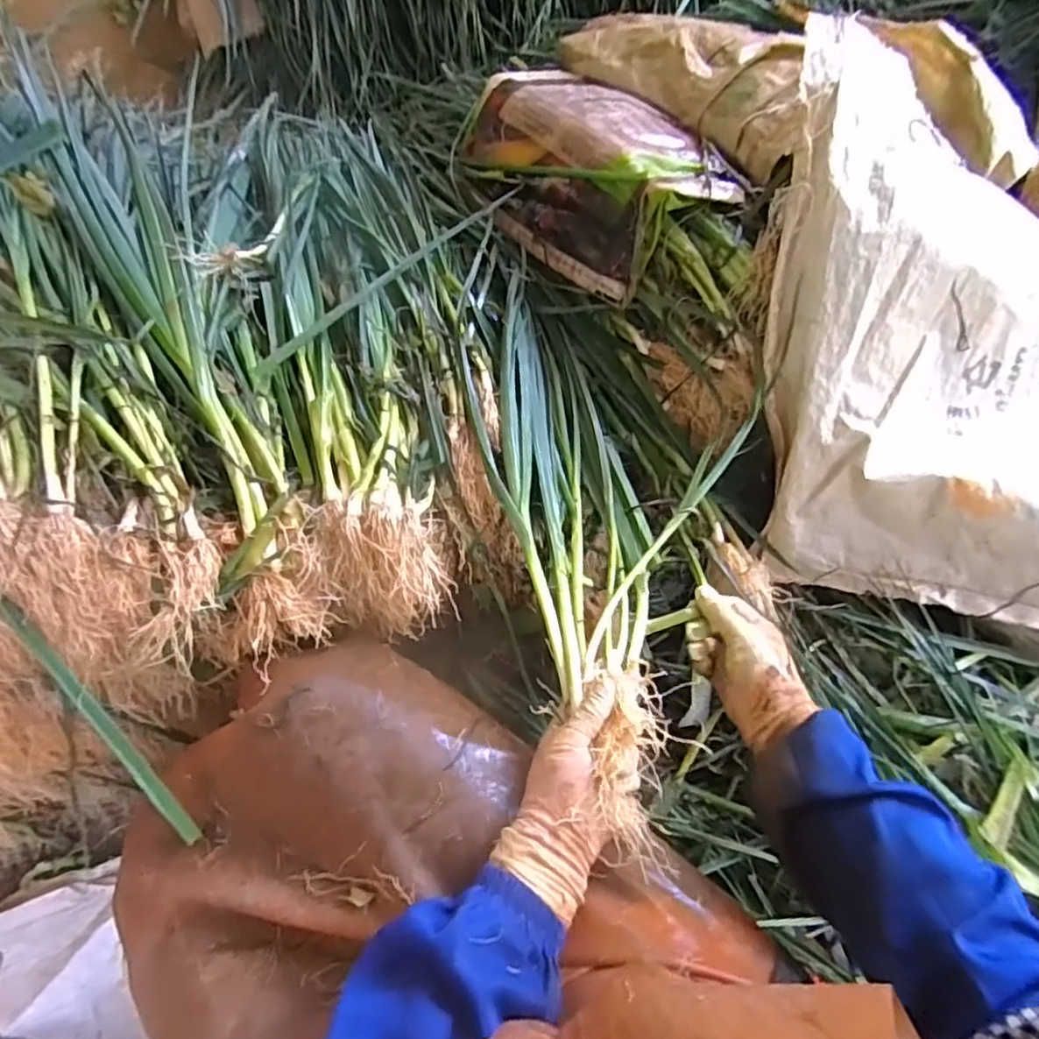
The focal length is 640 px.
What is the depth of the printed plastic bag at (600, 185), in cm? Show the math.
Edges: (462, 147), (745, 195)
Physical size ≈ 34.7 cm
Apparent size = √((745 − 462)² + (195 − 147)²) = 287 px
Distance from the camera = focal length × physical size ÷ apparent size = 640 × 34.7 ÷ 287 = 77.4 cm
